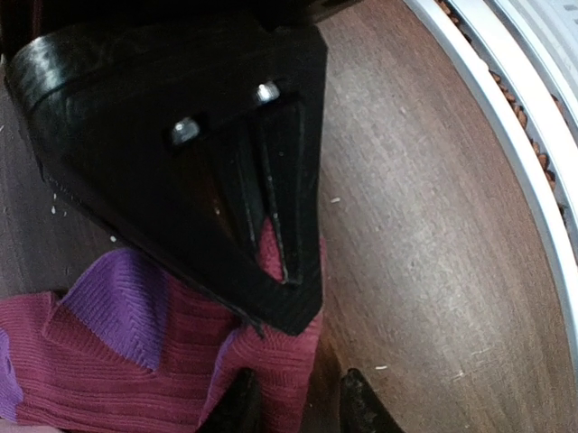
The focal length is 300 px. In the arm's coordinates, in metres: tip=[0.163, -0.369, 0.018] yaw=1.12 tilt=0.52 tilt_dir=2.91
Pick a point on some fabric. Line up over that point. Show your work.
Fabric: at (135, 354)
Going straight down, the gripper lands at: (299, 383)
Error right in the picture: about -0.066 m
Error up in the picture: about 0.001 m
Picture right, in the arm's axes = (cos(yaw), sin(yaw)) = (cos(1.12), sin(1.12)) = (0.436, 0.900)
Picture up, in the arm's axes = (-sin(yaw), cos(yaw)) = (-0.900, 0.436)
Move = error right * picture right + error up * picture up = -0.066 * (0.436, 0.900) + 0.001 * (-0.900, 0.436) = (-0.030, -0.059) m
Goal = tip + move = (0.163, -0.369) + (-0.030, -0.059) = (0.133, -0.428) m
Length of the move = sqrt((-0.030)^2 + (-0.059)^2) = 0.066 m
Lined up to begin with (within 0.02 m)? 0.066 >= 0.02, so no
